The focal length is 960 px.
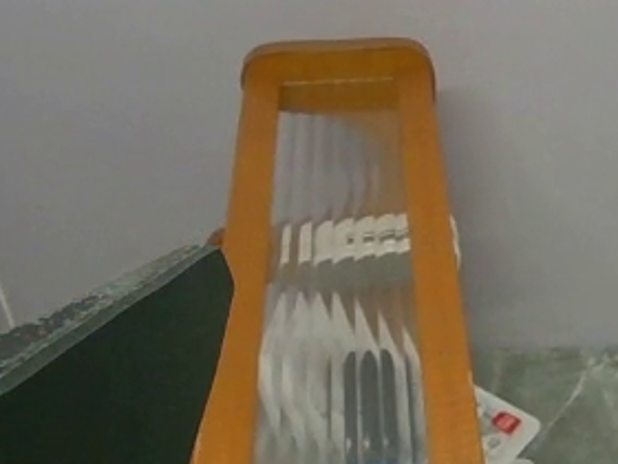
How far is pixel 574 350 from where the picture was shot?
0.756 m

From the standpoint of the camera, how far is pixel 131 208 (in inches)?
28.46

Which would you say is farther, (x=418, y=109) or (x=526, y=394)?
(x=526, y=394)

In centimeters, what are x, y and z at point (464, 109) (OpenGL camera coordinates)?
(10.5, 8.3, -63.8)

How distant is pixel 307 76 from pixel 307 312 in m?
0.169

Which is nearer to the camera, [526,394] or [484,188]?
[484,188]

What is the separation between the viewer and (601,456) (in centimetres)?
68.1

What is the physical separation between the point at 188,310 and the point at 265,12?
489 mm

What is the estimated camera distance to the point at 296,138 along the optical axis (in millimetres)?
529

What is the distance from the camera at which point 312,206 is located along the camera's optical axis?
0.488 metres

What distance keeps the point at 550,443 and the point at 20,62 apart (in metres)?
0.446

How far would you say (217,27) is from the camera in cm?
61.9

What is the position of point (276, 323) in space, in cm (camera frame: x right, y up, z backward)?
(-1.2, -3.9, -43.1)

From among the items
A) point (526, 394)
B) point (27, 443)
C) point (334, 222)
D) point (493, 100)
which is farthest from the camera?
point (526, 394)

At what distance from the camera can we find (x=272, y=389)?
405mm

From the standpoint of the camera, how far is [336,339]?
427 mm

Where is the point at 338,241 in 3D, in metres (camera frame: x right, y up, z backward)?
(0.016, -0.005, -0.468)

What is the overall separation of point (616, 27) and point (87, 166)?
1.226 feet

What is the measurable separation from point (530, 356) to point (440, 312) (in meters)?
0.376

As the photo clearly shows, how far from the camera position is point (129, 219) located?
2.393ft

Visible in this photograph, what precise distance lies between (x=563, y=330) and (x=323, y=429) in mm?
418

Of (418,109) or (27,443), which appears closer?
(27,443)

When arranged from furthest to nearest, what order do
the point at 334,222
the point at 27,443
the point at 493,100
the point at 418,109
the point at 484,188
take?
the point at 484,188 > the point at 493,100 > the point at 418,109 > the point at 334,222 > the point at 27,443
